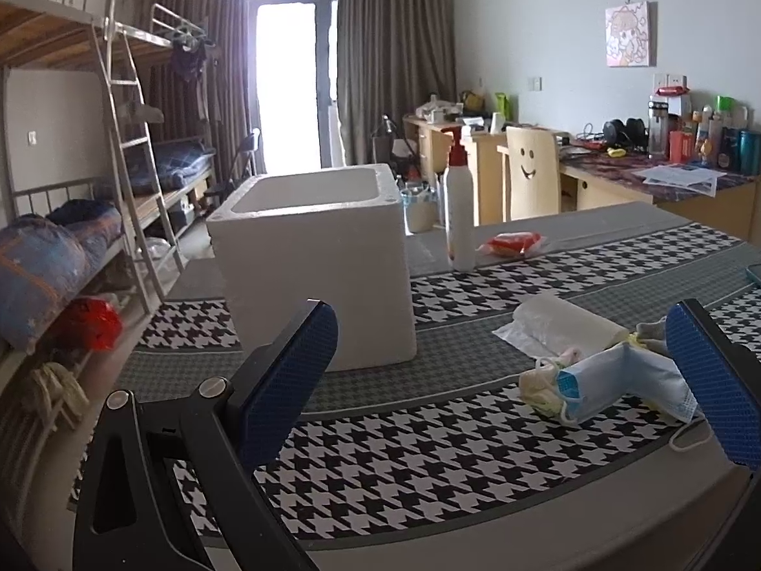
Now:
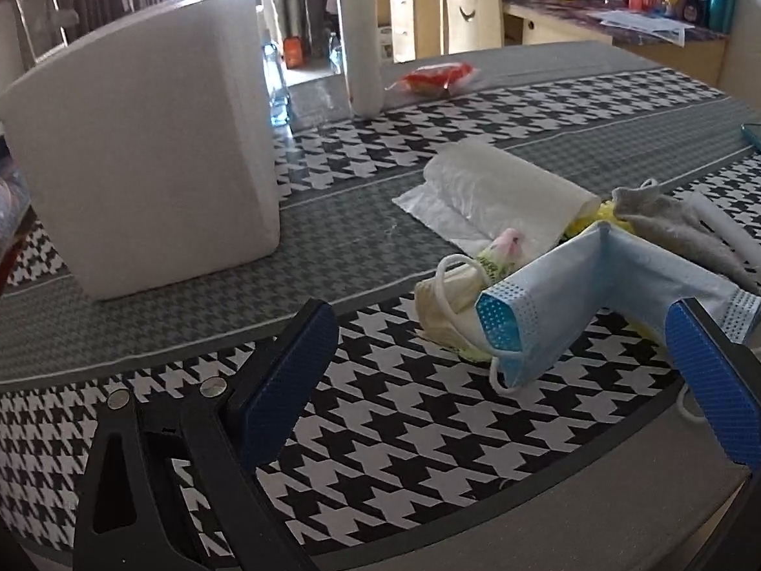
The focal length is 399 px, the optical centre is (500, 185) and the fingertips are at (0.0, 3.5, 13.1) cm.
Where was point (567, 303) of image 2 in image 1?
[605, 381]
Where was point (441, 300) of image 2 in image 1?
[535, 381]
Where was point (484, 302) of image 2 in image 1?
[561, 376]
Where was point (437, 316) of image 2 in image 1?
[532, 390]
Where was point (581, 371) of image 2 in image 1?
[611, 426]
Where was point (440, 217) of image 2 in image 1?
[525, 343]
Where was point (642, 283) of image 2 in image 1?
[646, 374]
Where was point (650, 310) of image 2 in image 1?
[656, 390]
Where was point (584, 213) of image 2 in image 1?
[617, 339]
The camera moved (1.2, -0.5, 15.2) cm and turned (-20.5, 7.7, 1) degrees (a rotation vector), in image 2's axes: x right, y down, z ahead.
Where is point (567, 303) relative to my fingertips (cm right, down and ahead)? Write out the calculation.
In image 1: (605, 381)
Lens distortion: too large to triangulate
Estimated depth ≈ 14.8 cm
Right of the camera ≈ 2.6 cm
Down from the camera ≈ 4.5 cm
Offset = (right, down, depth) − fingertips = (2.6, 4.5, 14.8) − (0.0, 3.5, 13.1) = (2.6, 1.0, 1.7) cm
Would the fingertips close on that exact spot? maybe
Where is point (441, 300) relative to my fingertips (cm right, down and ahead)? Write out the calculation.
In image 1: (535, 381)
Lens distortion: too large to triangulate
Estimated depth ≈ 15.0 cm
Right of the camera ≈ -2.3 cm
Down from the camera ≈ 4.5 cm
Offset = (right, down, depth) − fingertips = (-2.3, 4.5, 15.0) − (0.0, 3.5, 13.1) = (-2.3, 1.0, 1.9) cm
Would the fingertips close on that exact spot? no
